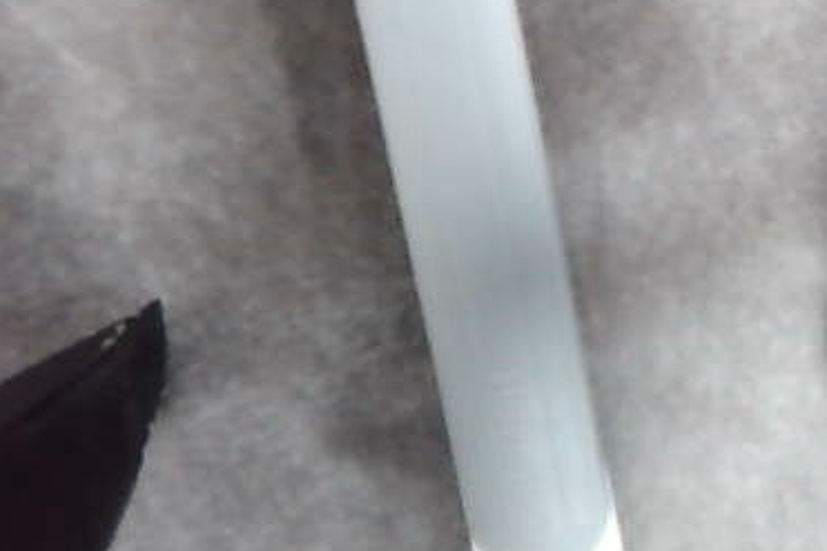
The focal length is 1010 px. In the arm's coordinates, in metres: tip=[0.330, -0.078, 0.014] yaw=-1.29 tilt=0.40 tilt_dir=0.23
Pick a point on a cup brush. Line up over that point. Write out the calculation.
Cup brush: pixel (449, 152)
Spot straight below the gripper: (509, 338)
Gap right in the image ≈ -0.007 m
Gap up in the image ≈ 0.024 m
Image right, in the arm's axes = (cos(yaw), sin(yaw)) = (cos(-1.29), sin(-1.29)) = (0.277, -0.961)
Image up, in the arm's axes = (-sin(yaw), cos(yaw)) = (0.961, 0.277)
Move = gap right × image right + gap up × image up = -0.007 × (0.277, -0.961) + 0.024 × (0.961, 0.277) = (0.021, 0.013) m
Goal = tip + move = (0.330, -0.078) + (0.021, 0.013) = (0.351, -0.065) m
Distance to move = √(0.021² + 0.013²) = 0.025 m
Lined up before moving (within 0.02 m)? 0.025 ≥ 0.02, so no
